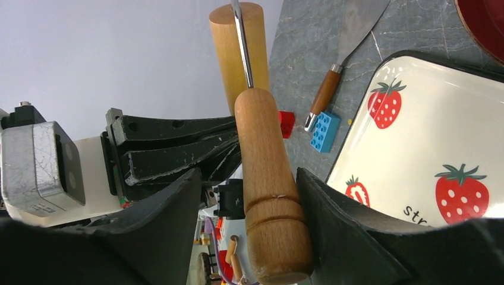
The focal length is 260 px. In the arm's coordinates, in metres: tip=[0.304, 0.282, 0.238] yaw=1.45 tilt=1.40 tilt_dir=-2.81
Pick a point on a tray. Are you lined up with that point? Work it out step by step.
Tray: at (417, 167)
Going straight down, the gripper lands at: (482, 180)
Error right in the image ≈ -0.059 m
Error up in the image ≈ 0.017 m
Image right, in the arm's axes = (cos(yaw), sin(yaw)) = (cos(1.45), sin(1.45)) = (0.121, 0.993)
Image up, in the arm's axes = (-sin(yaw), cos(yaw)) = (-0.993, 0.121)
Move = error right × image right + error up × image up = -0.059 × (0.121, 0.993) + 0.017 × (-0.993, 0.121) = (-0.024, -0.057) m
Goal = tip + move = (0.304, 0.282) + (-0.024, -0.057) = (0.280, 0.225) m
Length of the move = √((-0.024)² + (-0.057)²) = 0.062 m
Lined up (within 0.02 m)? 0.062 ≥ 0.02, so no
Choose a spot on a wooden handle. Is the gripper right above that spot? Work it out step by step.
Wooden handle: at (279, 243)
Going straight down, the gripper lands at: (482, 180)
Error right in the image ≈ 0.042 m (measured parallel to the ground, though from here the point appears left of the landing spot)
Error up in the image ≈ -0.032 m
Image right, in the arm's axes = (cos(yaw), sin(yaw)) = (cos(1.45), sin(1.45)) = (0.121, 0.993)
Image up, in the arm's axes = (-sin(yaw), cos(yaw)) = (-0.993, 0.121)
Move = error right × image right + error up × image up = 0.042 × (0.121, 0.993) + (-0.032) × (-0.993, 0.121) = (0.037, 0.038) m
Goal = tip + move = (0.304, 0.282) + (0.037, 0.038) = (0.341, 0.320) m
Length of the move = √(0.037² + 0.038²) = 0.053 m
Lined up (within 0.02 m)? 0.053 ≥ 0.02, so no
